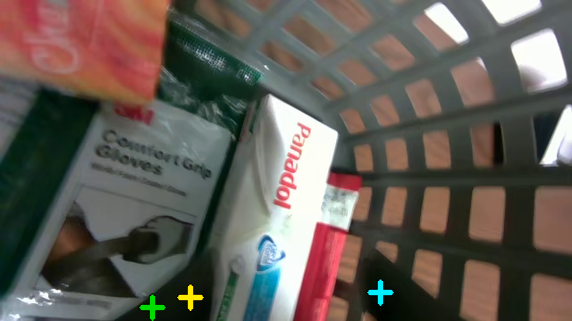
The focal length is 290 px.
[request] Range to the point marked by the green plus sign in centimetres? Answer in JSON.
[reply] {"answer_cm": 5.9}
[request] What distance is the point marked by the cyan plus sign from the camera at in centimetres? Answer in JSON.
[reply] {"answer_cm": 7.3}
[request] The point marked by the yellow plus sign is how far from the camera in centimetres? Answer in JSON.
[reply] {"answer_cm": 7.2}
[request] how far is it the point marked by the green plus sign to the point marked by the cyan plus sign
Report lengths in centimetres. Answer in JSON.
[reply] {"answer_cm": 5.3}
